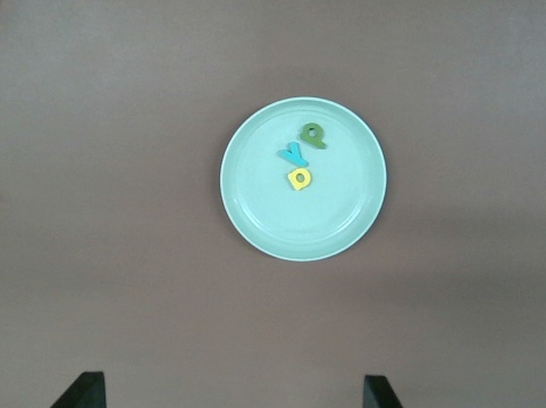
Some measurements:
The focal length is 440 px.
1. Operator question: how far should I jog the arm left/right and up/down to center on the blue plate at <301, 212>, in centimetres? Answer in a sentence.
The move is 5.8 cm to the right and 2.9 cm up.
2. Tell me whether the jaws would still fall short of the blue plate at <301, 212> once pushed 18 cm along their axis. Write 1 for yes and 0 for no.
1
